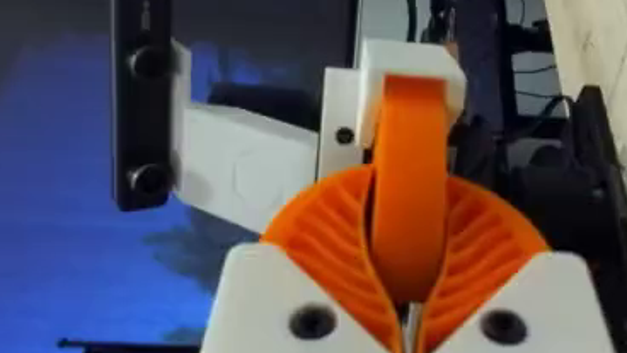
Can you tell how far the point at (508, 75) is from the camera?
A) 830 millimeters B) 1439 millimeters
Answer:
A
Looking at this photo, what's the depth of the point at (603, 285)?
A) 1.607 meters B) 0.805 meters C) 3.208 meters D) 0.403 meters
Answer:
D
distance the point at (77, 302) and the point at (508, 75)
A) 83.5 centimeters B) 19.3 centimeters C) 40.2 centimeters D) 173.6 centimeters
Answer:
D
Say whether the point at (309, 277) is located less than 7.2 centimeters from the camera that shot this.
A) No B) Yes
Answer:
A
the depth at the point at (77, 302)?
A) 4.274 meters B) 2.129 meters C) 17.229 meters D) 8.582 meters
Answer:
B
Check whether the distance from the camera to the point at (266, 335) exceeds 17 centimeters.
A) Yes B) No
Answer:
B
